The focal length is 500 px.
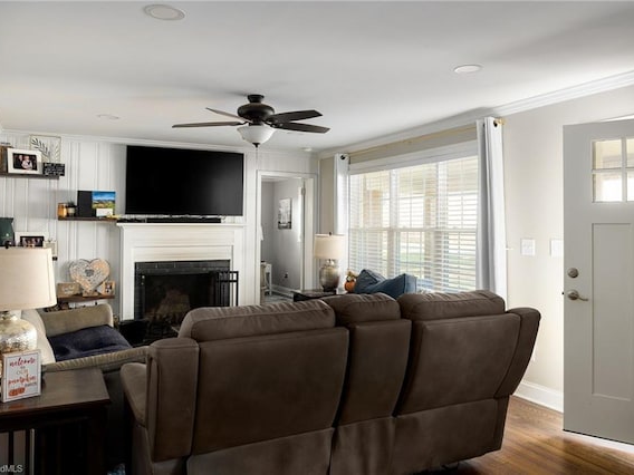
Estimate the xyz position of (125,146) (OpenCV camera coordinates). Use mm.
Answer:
(-2321, -1105, 6189)

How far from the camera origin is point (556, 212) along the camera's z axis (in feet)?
12.8

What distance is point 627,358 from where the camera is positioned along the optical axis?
314 cm

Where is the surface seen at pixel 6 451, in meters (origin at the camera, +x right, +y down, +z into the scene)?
(-1.40, 0.96, 2.32)

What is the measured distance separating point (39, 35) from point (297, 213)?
624 cm

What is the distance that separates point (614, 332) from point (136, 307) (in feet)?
16.5

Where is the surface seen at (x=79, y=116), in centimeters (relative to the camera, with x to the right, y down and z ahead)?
(-228, -117, 492)

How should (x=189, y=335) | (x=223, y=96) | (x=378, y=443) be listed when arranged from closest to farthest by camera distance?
(x=189, y=335)
(x=378, y=443)
(x=223, y=96)

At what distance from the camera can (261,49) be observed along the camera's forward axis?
3016 millimetres

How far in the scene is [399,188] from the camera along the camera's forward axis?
5.79 meters

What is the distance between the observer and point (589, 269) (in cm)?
329

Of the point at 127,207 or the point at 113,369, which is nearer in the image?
the point at 113,369

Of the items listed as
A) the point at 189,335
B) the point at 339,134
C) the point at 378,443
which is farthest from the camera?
the point at 339,134

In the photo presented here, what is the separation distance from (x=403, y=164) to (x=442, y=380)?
11.3ft

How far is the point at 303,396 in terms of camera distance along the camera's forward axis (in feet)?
7.36

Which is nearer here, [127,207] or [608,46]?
[608,46]

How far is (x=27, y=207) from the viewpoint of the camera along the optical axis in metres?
5.75

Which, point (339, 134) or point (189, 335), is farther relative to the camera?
point (339, 134)

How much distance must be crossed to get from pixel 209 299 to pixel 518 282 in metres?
3.97

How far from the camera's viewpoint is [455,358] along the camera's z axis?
99.5 inches

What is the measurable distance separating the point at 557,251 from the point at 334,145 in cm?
339

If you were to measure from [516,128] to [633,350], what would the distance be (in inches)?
79.6

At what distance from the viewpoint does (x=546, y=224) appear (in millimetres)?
3999
